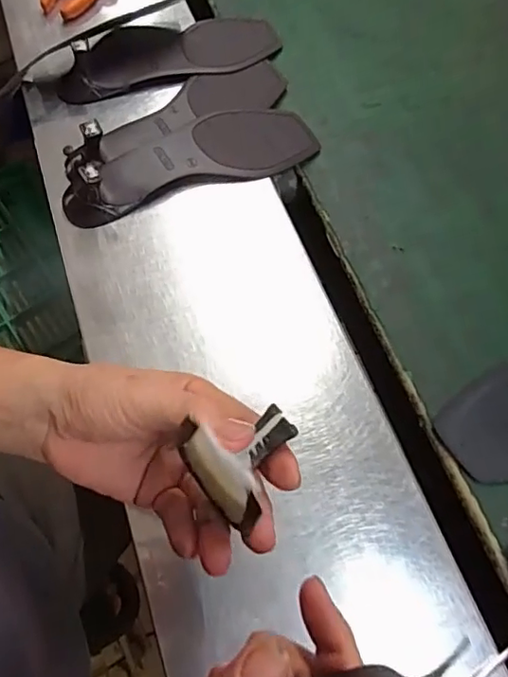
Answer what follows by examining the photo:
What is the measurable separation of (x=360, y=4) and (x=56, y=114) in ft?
1.185

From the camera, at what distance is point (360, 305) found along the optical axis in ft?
1.561

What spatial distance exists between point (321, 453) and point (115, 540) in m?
0.265

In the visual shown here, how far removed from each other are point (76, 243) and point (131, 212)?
5.5 centimetres

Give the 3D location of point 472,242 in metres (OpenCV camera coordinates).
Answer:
(0.188, -0.090, 0.503)

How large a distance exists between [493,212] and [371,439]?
0.255 meters

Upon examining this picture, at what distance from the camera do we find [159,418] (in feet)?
0.853

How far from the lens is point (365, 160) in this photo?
532mm

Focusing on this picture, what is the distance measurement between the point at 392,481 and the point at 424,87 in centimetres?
40.2

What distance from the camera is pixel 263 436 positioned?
252 millimetres

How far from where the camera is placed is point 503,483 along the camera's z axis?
0.430 m

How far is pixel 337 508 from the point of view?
1.279 ft

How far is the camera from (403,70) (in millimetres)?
569

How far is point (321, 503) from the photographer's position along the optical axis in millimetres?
390

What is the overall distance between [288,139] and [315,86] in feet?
0.319

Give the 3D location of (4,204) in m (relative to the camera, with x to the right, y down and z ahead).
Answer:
(-0.359, -0.195, 0.718)

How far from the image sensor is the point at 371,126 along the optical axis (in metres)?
0.548

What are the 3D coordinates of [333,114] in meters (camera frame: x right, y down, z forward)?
(0.075, -0.234, 0.549)
